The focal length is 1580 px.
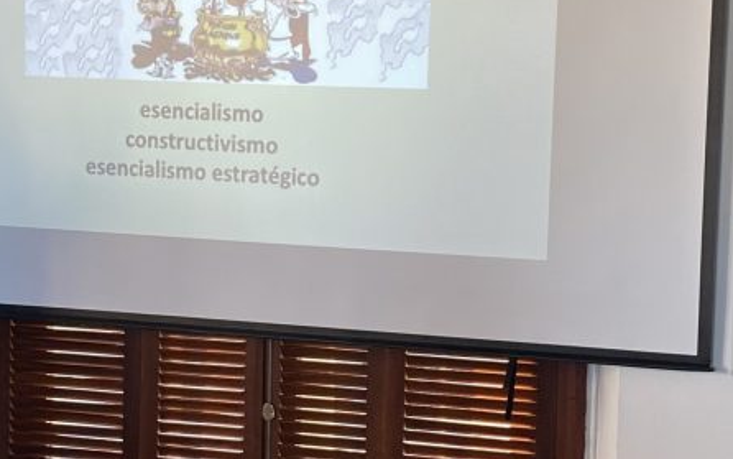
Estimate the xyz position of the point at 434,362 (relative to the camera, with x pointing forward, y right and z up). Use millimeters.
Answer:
(3996, 173, -338)

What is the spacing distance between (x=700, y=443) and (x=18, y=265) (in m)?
1.75

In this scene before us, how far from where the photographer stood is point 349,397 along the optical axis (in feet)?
13.4

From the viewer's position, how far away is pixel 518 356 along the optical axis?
145 inches

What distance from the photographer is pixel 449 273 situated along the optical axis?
3711 mm

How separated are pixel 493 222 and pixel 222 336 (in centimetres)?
78

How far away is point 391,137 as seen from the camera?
373 centimetres

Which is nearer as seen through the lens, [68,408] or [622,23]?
[622,23]

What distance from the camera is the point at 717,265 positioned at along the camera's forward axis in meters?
3.53

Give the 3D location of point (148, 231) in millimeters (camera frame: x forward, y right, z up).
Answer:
(3918, -544, -4)

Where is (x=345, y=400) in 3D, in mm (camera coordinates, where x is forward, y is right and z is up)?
(4076, -54, -443)

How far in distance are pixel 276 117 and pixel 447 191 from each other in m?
0.46

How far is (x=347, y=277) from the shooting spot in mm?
3792

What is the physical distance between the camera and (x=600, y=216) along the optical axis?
3.59 m

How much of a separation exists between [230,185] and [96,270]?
1.39ft

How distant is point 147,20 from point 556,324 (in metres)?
1.25

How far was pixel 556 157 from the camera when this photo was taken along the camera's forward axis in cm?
360

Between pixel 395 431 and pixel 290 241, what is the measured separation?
60cm

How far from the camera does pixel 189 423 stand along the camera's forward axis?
4.21m

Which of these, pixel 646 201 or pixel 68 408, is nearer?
pixel 646 201
